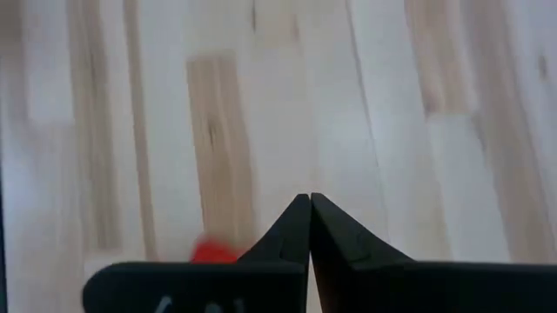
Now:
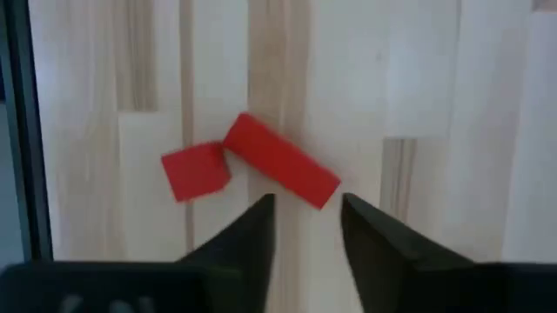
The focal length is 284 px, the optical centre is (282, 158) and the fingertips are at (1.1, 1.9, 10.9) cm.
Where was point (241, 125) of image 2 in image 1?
[202, 252]
